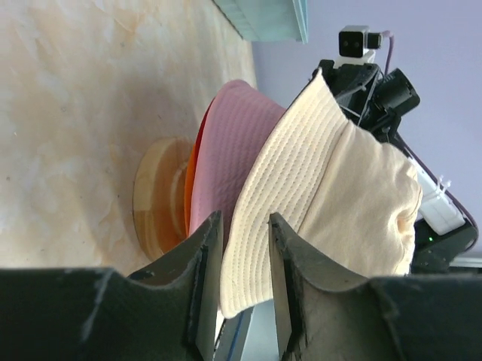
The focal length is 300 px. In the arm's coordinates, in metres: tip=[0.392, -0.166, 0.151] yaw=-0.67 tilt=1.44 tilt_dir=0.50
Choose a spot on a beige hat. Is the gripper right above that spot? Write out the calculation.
Beige hat: at (345, 188)
Going straight down, the gripper lands at: (51, 228)
Error right in the image ≈ 0.092 m
Error up in the image ≈ 0.034 m
Image right, in the arm's axes = (cos(yaw), sin(yaw)) = (cos(-0.67), sin(-0.67)) = (0.784, -0.621)
Image up, in the arm's axes = (-sin(yaw), cos(yaw)) = (0.621, 0.784)
Move = error right × image right + error up × image up = 0.092 × (0.784, -0.621) + 0.034 × (0.621, 0.784) = (0.093, -0.030) m
Goal = tip + move = (0.392, -0.166) + (0.093, -0.030) = (0.485, -0.196) m
Length of the move = √(0.093² + (-0.030)²) = 0.098 m
Lined up (within 0.02 m)? 0.098 ≥ 0.02, so no
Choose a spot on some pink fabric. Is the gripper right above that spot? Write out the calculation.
Pink fabric: at (243, 116)
Going straight down, the gripper lands at: (51, 228)
Error right in the image ≈ 0.073 m
Error up in the image ≈ 0.100 m
Image right, in the arm's axes = (cos(yaw), sin(yaw)) = (cos(-0.67), sin(-0.67)) = (0.784, -0.621)
Image up, in the arm's axes = (-sin(yaw), cos(yaw)) = (0.621, 0.784)
Move = error right × image right + error up × image up = 0.073 × (0.784, -0.621) + 0.100 × (0.621, 0.784) = (0.119, 0.033) m
Goal = tip + move = (0.392, -0.166) + (0.119, 0.033) = (0.511, -0.133) m
Length of the move = √(0.119² + 0.033²) = 0.123 m
Lined up (within 0.02 m)? 0.123 ≥ 0.02, so no
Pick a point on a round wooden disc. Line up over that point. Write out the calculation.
Round wooden disc: at (161, 172)
Going straight down, the gripper lands at: (51, 228)
Error right in the image ≈ 0.090 m
Error up in the image ≈ 0.065 m
Image right, in the arm's axes = (cos(yaw), sin(yaw)) = (cos(-0.67), sin(-0.67)) = (0.784, -0.621)
Image up, in the arm's axes = (-sin(yaw), cos(yaw)) = (0.621, 0.784)
Move = error right × image right + error up × image up = 0.090 × (0.784, -0.621) + 0.065 × (0.621, 0.784) = (0.111, -0.005) m
Goal = tip + move = (0.392, -0.166) + (0.111, -0.005) = (0.503, -0.171) m
Length of the move = √(0.111² + (-0.005)²) = 0.111 m
Lined up to begin with (within 0.02 m)? 0.111 ≥ 0.02, so no
